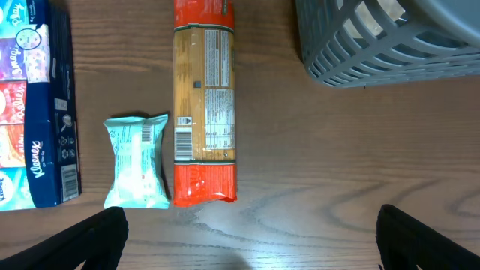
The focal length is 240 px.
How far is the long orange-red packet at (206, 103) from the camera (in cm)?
32.3
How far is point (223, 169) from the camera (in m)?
0.323
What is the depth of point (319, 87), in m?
0.358
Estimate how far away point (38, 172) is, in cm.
29.4
